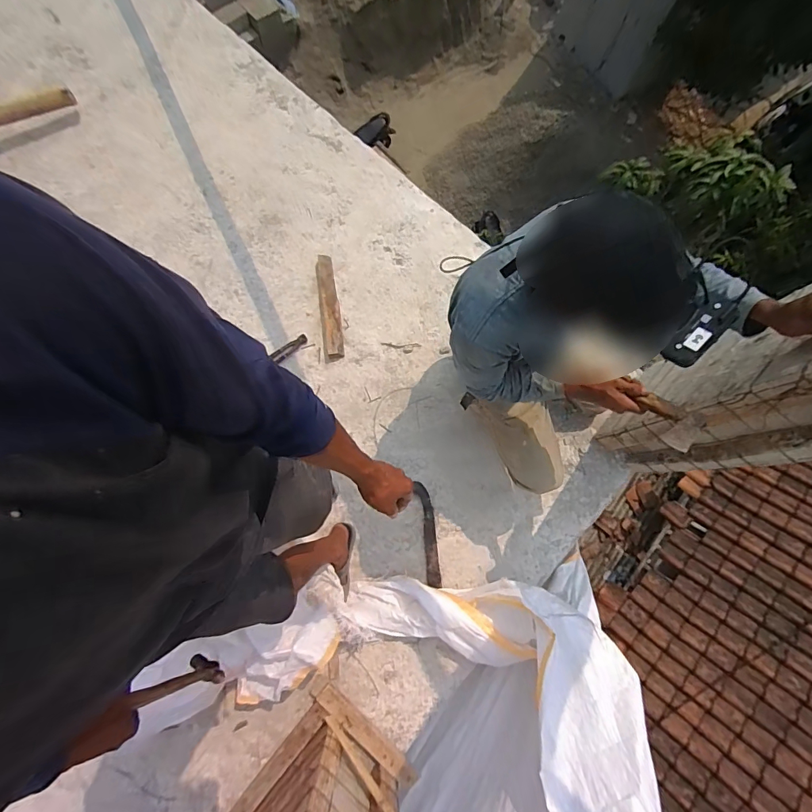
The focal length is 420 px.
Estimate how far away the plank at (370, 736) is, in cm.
122.5
